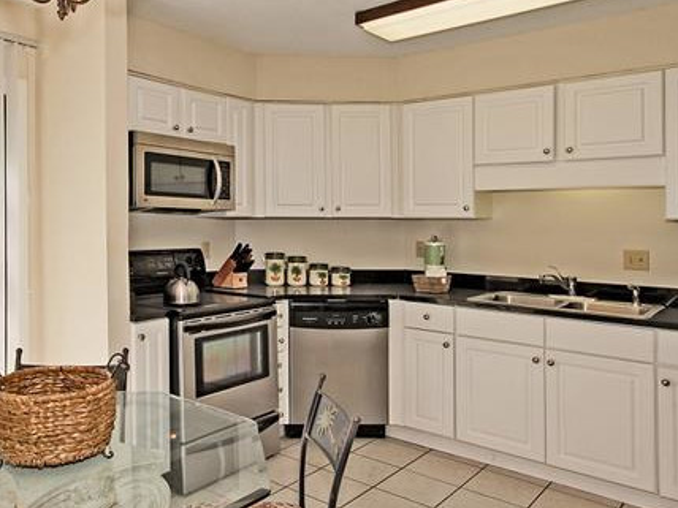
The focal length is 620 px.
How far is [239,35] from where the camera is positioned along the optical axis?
368cm

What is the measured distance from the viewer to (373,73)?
170 inches

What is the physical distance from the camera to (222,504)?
1.59 m

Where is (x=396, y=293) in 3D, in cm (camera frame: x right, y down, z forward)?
(33, 24, 402)

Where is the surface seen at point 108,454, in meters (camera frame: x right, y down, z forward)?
(-0.65, 0.56, 1.71)

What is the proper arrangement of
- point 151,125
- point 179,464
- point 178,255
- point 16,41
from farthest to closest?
point 178,255
point 151,125
point 16,41
point 179,464

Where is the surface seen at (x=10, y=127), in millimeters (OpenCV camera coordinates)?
(-1616, -619, 2813)

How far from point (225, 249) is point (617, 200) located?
2.41 m

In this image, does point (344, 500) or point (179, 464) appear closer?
point (179, 464)

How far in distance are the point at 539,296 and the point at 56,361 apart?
280cm

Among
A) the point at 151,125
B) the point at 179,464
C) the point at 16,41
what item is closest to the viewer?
the point at 179,464

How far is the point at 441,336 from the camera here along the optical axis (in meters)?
3.82

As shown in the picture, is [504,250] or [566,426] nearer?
[566,426]

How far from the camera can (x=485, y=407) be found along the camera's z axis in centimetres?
371

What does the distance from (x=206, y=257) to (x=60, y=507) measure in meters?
2.78

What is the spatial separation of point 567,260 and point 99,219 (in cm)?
279

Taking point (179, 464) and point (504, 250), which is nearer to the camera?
point (179, 464)

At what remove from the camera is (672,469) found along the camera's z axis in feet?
10.6

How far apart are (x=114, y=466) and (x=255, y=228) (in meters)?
2.89

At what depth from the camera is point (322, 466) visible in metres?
3.60

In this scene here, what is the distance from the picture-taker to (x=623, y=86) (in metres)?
3.58

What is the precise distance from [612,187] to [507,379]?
1179 mm

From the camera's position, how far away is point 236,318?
3476 mm
